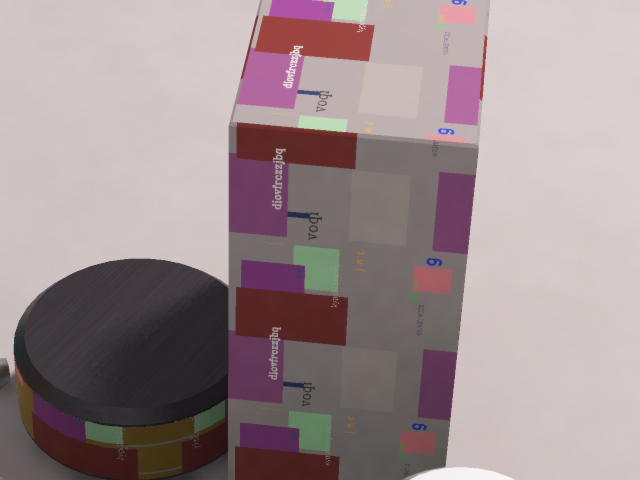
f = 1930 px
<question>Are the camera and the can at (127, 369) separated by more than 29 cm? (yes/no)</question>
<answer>yes</answer>
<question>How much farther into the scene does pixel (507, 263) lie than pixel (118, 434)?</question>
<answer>11.6 cm</answer>
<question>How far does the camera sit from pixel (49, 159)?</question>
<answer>79.8 cm</answer>
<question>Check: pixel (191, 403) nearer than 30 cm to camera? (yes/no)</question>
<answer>no</answer>
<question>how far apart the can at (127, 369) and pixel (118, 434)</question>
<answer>2.4 cm</answer>
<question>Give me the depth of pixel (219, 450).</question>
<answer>66.2 cm</answer>
